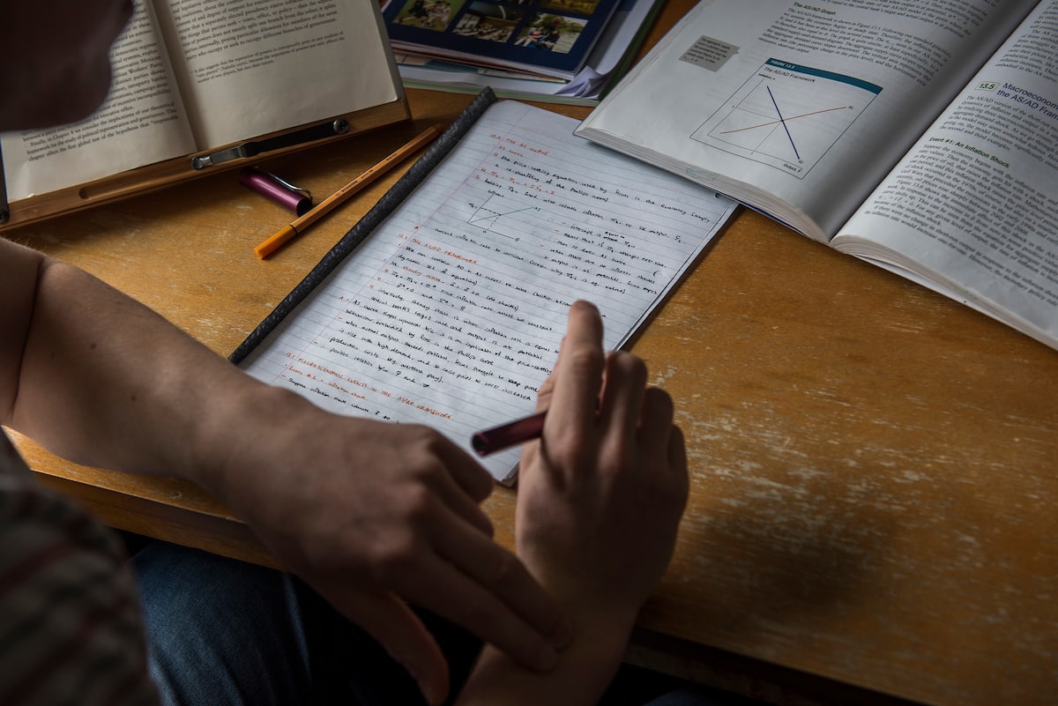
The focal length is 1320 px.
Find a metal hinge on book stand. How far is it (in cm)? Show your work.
Location: (273, 143)
Endpoints: (191, 164), (348, 123)
Apparent size = √((348 - 191)² + (164 - 123)²) = 162 px
Real size ≈ 11.0 cm
Depth = focal length · real size / apparent size = 1320 · 11.0 / 162 = 89.6 cm
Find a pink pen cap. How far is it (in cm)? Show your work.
Location: (276, 189)
Endpoints: (239, 171), (311, 207)
Apparent size = √((311 - 239)² + (207 - 171)²) = 80 px
Real size ≈ 5.3 cm
Depth = focal length · real size / apparent size = 1320 · 5.3 / 80 = 87.5 cm
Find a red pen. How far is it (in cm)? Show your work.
Location: (508, 434)
Endpoints: (473, 446), (546, 415)
Apparent size = √((546 - 473)² + (446 - 415)²) = 79 px
Real size ≈ 3.9 cm
Depth = focal length · real size / apparent size = 1320 · 3.9 / 79 = 65.2 cm
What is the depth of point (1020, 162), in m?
0.777
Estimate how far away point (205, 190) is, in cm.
90.0
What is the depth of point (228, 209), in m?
0.882
